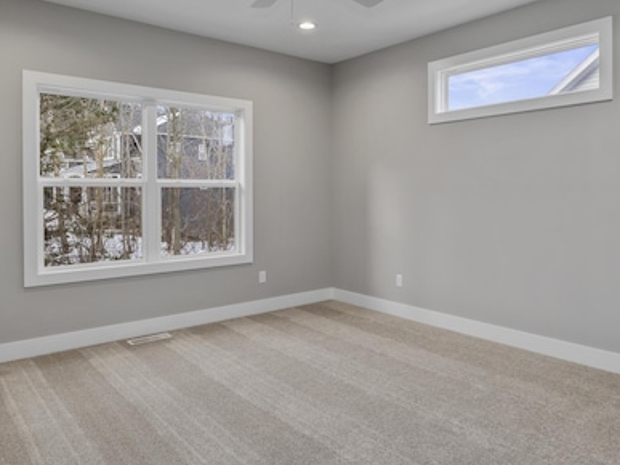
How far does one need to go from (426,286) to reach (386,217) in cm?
84

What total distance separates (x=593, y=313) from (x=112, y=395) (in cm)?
333

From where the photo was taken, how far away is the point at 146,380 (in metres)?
3.50

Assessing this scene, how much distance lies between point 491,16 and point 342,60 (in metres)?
1.91

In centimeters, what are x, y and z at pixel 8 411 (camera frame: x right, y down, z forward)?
(-173, 102, 309)

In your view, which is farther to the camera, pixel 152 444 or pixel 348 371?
pixel 348 371

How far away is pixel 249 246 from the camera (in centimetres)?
511

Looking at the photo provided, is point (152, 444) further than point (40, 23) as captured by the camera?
No

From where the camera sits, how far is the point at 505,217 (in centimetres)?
394

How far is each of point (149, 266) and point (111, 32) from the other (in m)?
2.05

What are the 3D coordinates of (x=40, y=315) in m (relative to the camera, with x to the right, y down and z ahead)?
(-2.08, 0.63, 4.09)

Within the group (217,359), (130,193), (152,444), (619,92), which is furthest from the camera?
(130,193)

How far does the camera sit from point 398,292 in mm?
4959

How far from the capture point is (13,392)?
337cm

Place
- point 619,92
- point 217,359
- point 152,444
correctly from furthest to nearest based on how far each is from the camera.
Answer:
point 217,359 > point 619,92 > point 152,444

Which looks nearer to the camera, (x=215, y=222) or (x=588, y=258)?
(x=588, y=258)

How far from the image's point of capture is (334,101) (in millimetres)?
5605

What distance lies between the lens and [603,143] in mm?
3270

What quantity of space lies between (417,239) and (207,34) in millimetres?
2821

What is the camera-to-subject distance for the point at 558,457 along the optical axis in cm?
232

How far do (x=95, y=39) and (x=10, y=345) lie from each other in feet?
8.20

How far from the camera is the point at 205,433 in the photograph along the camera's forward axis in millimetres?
2740

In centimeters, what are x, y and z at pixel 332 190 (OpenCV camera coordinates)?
(28, -51, 570)
